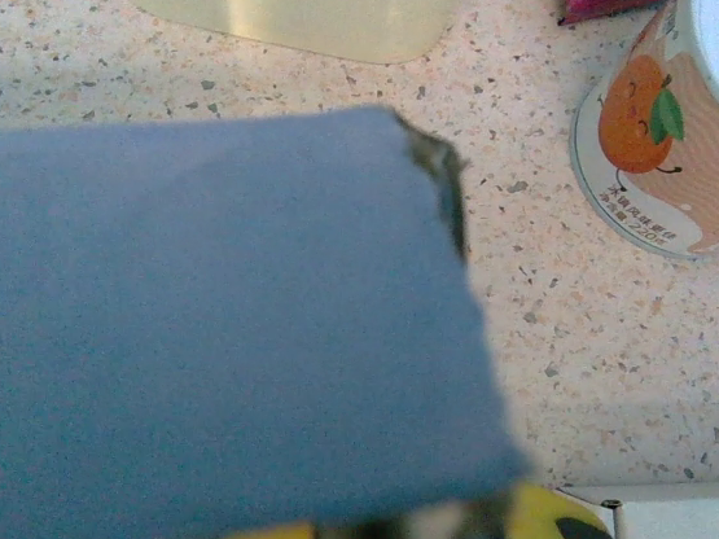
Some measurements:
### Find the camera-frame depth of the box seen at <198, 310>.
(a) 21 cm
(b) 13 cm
(b) 13 cm

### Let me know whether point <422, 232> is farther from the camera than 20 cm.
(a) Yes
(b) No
(b) No

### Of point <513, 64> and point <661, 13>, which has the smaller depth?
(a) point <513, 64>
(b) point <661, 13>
(b) point <661, 13>

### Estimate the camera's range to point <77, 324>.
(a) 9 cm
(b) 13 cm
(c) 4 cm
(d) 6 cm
(b) 13 cm

